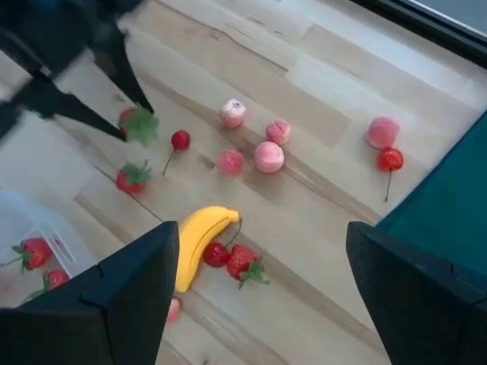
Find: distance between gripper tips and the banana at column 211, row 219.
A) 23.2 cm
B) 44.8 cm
A
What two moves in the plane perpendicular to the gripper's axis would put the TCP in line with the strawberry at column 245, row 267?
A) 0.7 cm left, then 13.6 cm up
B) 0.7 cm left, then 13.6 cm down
B
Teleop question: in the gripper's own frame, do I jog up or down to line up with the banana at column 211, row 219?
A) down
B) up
A
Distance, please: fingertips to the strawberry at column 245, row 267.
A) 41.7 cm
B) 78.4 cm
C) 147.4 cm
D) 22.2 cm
D
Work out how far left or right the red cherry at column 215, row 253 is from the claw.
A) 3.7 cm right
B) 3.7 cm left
B
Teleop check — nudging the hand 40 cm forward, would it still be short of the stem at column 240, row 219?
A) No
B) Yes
A
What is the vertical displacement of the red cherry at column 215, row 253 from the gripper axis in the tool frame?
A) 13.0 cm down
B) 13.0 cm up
A
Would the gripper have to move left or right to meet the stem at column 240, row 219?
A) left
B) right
A
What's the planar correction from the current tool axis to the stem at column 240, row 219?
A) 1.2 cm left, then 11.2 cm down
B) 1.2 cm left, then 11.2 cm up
A
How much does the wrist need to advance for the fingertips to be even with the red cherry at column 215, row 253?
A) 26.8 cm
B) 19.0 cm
B
